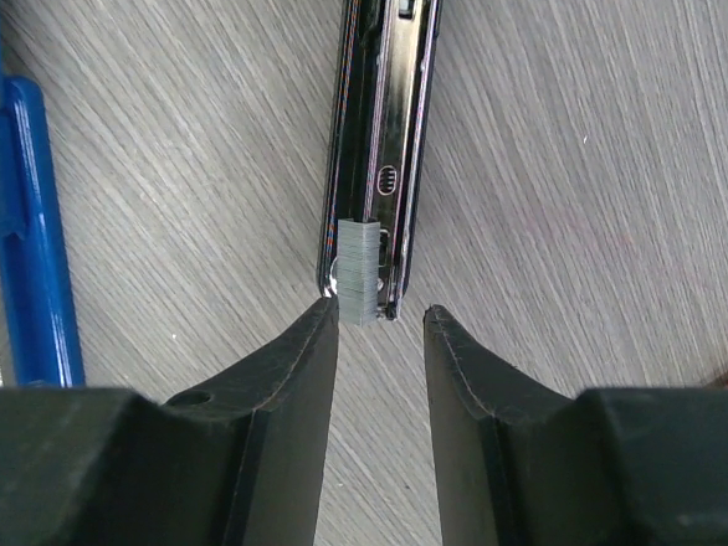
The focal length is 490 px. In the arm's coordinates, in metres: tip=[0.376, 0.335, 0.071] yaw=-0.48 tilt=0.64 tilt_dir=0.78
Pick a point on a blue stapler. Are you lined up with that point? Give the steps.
Blue stapler: pixel (34, 344)
Spot straight below the gripper: (369, 294)
Offset right in the picture ≈ -0.116 m
Offset up in the picture ≈ -0.021 m
Picture right, in the arm's axes = (cos(yaw), sin(yaw)) = (cos(-0.48), sin(-0.48)) = (0.887, -0.462)
Picture up, in the arm's axes = (-sin(yaw), cos(yaw)) = (0.462, 0.887)
Move = offset right · picture right + offset up · picture up = -0.116 · (0.887, -0.462) + (-0.021) · (0.462, 0.887) = (-0.113, 0.035) m
New position = tip + move = (0.376, 0.335) + (-0.113, 0.035) = (0.263, 0.370) m
Length of the move = √((-0.113)² + 0.035²) = 0.118 m
Lined up (within 0.02 m)? 0.118 ≥ 0.02, so no
